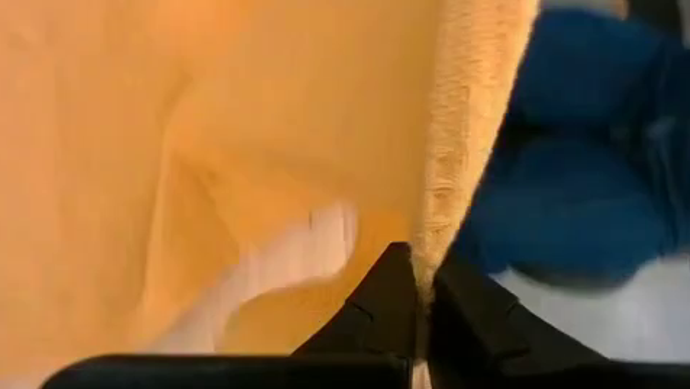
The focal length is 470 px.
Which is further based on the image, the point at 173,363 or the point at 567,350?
the point at 567,350

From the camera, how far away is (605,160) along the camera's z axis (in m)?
0.710

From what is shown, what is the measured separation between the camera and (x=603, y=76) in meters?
0.726

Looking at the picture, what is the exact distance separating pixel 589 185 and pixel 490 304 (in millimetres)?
714

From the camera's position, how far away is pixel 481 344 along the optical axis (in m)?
0.060

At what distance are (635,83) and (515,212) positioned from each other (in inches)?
12.02

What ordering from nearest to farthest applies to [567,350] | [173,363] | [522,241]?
[173,363] < [567,350] < [522,241]

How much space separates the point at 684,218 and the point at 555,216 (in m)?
0.226

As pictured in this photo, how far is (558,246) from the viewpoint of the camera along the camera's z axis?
70.3 centimetres

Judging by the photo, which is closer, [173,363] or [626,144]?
[173,363]

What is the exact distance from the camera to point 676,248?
760mm

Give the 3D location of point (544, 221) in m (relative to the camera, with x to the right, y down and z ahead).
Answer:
(0.295, 0.040, 0.686)

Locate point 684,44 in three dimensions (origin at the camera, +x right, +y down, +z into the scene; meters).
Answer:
(0.565, -0.249, 0.748)

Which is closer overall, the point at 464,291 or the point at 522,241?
the point at 464,291

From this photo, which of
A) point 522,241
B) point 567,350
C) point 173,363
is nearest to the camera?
point 173,363

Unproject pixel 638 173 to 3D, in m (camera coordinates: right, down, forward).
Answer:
(0.461, -0.033, 0.717)

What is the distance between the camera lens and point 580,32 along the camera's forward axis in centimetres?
73.3

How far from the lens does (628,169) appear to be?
2.343 feet

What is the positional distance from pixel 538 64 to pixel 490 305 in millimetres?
753

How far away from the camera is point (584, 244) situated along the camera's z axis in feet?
2.325

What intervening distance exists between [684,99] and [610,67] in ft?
0.377

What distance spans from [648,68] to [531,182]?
289 millimetres

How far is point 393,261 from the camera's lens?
9.0cm
